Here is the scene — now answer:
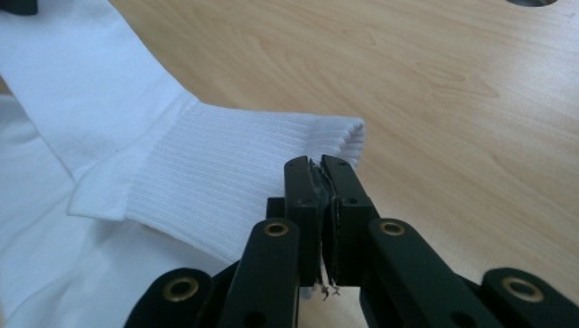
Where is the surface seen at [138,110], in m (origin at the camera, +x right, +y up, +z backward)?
(-0.089, 0.032, -0.174)

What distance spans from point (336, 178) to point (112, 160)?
5.01 inches

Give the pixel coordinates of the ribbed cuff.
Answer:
(226,164)

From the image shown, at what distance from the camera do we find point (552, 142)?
184 millimetres

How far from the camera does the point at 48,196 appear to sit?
20.0cm

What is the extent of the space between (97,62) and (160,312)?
198 millimetres

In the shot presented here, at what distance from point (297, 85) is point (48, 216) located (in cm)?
19.3

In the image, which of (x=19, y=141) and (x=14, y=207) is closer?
(x=14, y=207)

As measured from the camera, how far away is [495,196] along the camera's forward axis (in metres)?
0.171

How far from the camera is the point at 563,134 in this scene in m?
0.186

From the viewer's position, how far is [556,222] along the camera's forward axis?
0.161 metres

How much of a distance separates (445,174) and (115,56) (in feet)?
0.737

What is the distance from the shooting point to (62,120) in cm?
17.2

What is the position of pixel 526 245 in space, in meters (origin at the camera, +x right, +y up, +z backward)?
(0.126, -0.043, -0.156)

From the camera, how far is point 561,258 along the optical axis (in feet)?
0.497

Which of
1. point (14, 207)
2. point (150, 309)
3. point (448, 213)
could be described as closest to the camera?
point (150, 309)

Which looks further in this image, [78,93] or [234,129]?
[78,93]

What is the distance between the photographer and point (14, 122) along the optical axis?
0.769 feet
